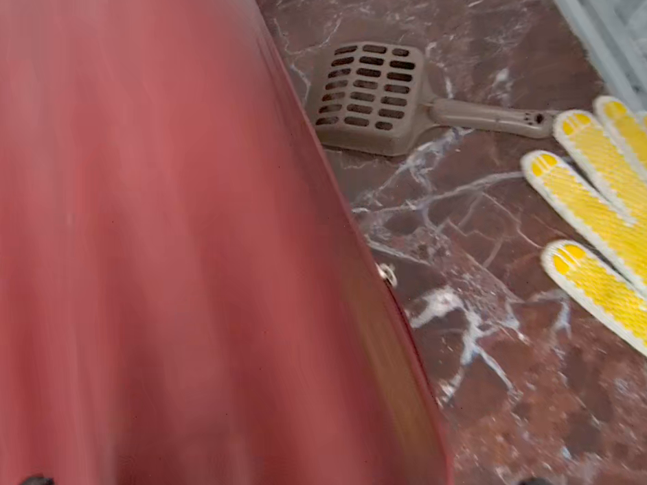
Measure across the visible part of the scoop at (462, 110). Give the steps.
Real size ≈ 19.1 cm
Opposite edges: (313, 87), (551, 125)
Size in the image = √((551 − 313)² + (125 − 87)²) = 241 px
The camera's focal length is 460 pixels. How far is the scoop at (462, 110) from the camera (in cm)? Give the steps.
Depth = focal length × real size ÷ size in the image = 460 × 19.1 ÷ 241 = 36.5 cm
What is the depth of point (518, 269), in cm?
33.6
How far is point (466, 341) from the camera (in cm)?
32.8
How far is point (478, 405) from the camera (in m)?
0.314
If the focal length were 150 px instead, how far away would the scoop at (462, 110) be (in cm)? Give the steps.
Depth = focal length × real size ÷ size in the image = 150 × 19.1 ÷ 241 = 11.9 cm
